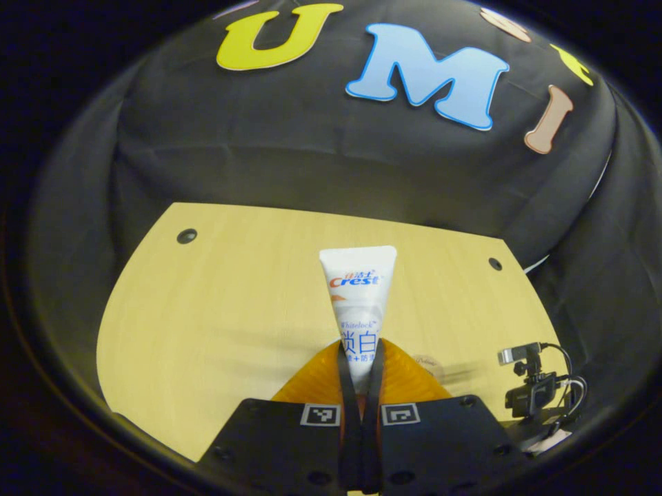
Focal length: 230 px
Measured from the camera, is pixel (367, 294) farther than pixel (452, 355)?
No.

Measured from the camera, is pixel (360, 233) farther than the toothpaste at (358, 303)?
Yes.

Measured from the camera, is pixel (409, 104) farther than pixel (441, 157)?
No.

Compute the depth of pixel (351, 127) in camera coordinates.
50.8 centimetres.

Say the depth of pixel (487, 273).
55.8 centimetres.

